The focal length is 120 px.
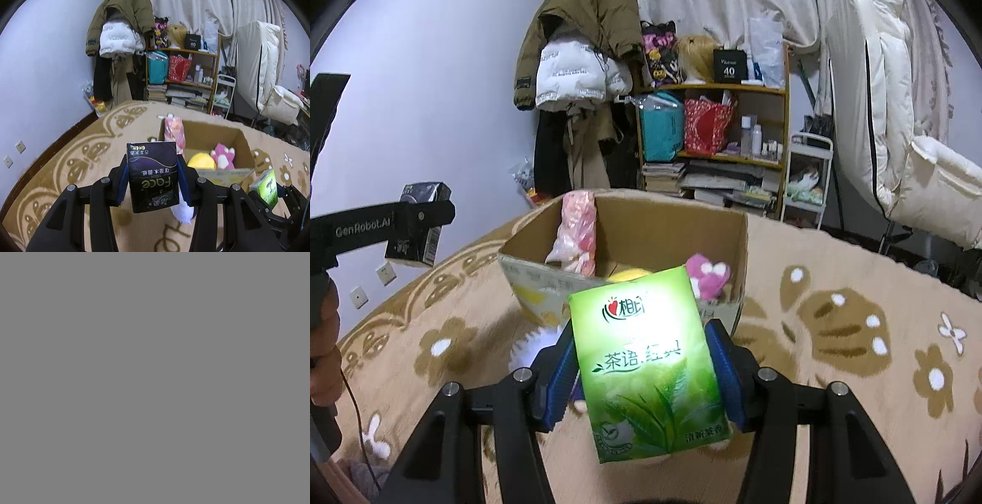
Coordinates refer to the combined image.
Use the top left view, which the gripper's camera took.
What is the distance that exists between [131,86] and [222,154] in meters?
1.11

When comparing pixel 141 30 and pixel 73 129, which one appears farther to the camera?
pixel 73 129

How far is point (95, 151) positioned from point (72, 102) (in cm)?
92.8

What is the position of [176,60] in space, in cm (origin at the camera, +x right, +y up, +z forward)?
(21.4, 60.9, 96.6)

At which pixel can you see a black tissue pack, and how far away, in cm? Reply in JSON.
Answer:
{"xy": [153, 176], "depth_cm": 8.9}

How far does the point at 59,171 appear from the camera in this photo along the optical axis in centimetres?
27.8

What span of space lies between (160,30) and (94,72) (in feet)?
2.41

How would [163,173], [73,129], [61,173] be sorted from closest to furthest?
1. [163,173]
2. [61,173]
3. [73,129]

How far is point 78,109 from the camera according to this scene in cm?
107.8

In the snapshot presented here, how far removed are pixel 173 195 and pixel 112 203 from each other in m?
0.06

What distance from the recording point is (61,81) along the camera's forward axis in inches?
31.07

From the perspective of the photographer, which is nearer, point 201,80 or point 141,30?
point 141,30

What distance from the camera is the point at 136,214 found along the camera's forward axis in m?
0.21

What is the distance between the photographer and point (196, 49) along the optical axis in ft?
2.83

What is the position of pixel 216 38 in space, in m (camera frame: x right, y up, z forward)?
(0.562, 0.791, 0.738)

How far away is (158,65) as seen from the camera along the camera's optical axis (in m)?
0.99

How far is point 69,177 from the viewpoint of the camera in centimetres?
27.0

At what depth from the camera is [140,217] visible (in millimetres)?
208
